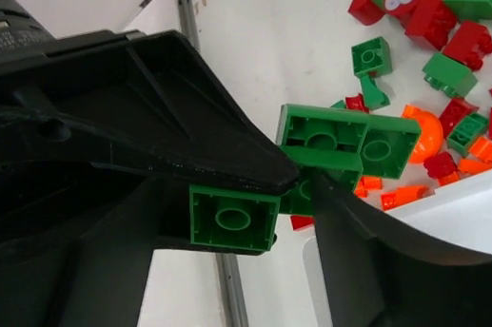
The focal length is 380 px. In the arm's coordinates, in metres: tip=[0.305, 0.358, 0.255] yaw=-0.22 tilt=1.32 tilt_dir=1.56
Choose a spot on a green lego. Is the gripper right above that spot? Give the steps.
Green lego: at (235, 220)
Going straight down, the gripper lands at: (236, 180)
Offset right in the picture ≈ 0.000 m
Offset up in the picture ≈ -0.015 m
Picture right, in the arm's axes = (cos(yaw), sin(yaw)) = (cos(-0.22), sin(-0.22)) = (0.976, -0.218)
Picture up, in the arm's axes = (-sin(yaw), cos(yaw)) = (0.218, 0.976)
Move = offset right × picture right + offset up × picture up = 0.000 × (0.976, -0.218) + (-0.015) × (0.218, 0.976) = (-0.003, -0.015) m
New position = tip + move = (0.305, 0.358) + (-0.003, -0.015) = (0.302, 0.343) m
Length of the move = √((-0.003)² + (-0.015)²) = 0.015 m
Lined up (within 0.02 m)? 0.015 < 0.02, so yes
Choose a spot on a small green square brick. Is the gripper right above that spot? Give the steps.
Small green square brick: at (472, 126)
Going straight down, the gripper lands at: (236, 180)
Offset right in the picture ≈ 0.059 m
Offset up in the picture ≈ 0.074 m
Picture right, in the arm's axes = (cos(yaw), sin(yaw)) = (cos(-0.22), sin(-0.22)) = (0.976, -0.218)
Picture up, in the arm's axes = (-sin(yaw), cos(yaw)) = (0.218, 0.976)
Move = offset right × picture right + offset up × picture up = 0.059 × (0.976, -0.218) + 0.074 × (0.218, 0.976) = (0.074, 0.059) m
New position = tip + move = (0.305, 0.358) + (0.074, 0.059) = (0.379, 0.417) m
Length of the move = √(0.074² + 0.059²) = 0.095 m
Lined up (within 0.02 m)? 0.095 ≥ 0.02, so no
